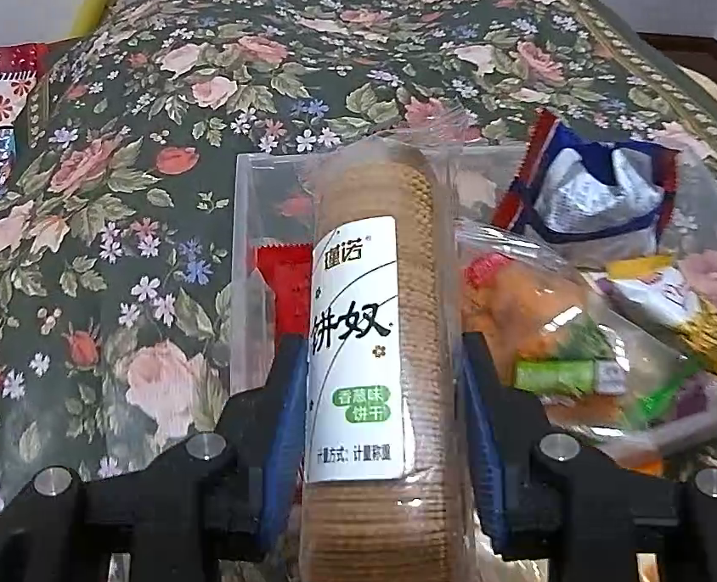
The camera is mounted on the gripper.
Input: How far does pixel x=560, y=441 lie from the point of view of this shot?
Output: Approximately 8 cm
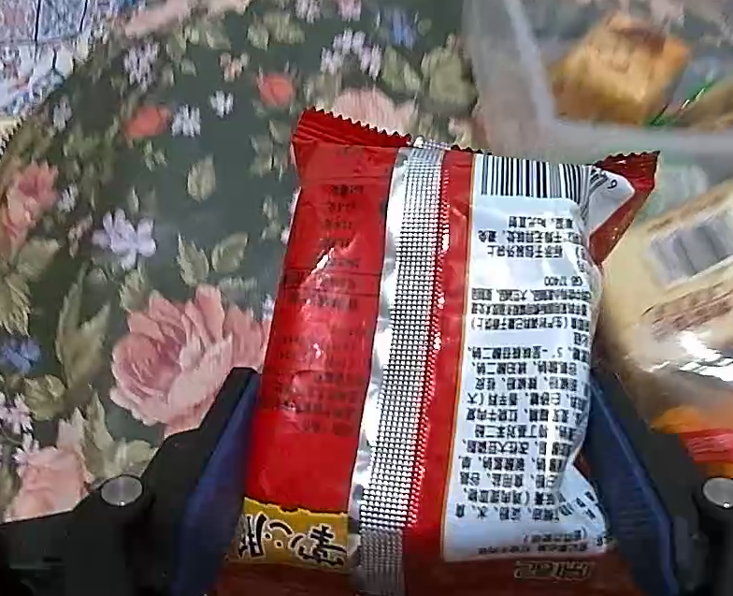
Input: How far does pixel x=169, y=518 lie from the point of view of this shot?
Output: Approximately 8 cm
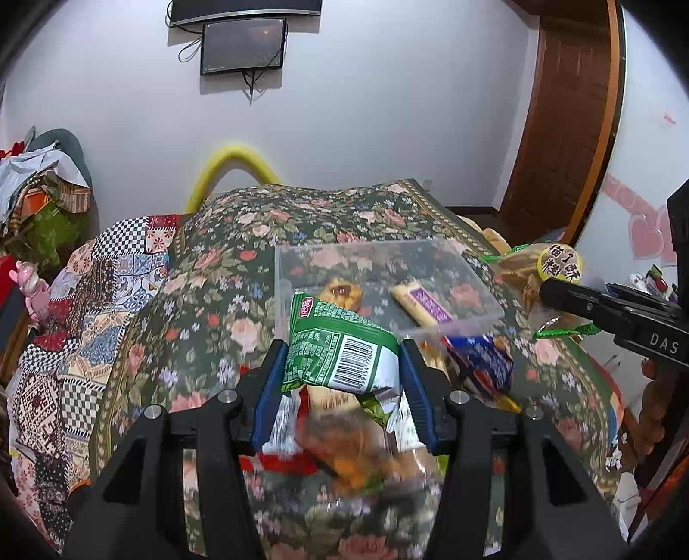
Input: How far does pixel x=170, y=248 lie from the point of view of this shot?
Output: Approximately 61 cm
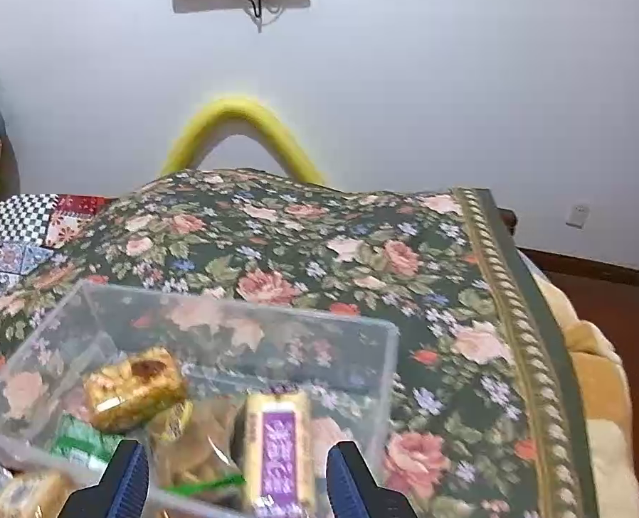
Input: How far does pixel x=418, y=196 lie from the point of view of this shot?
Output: Approximately 63 cm
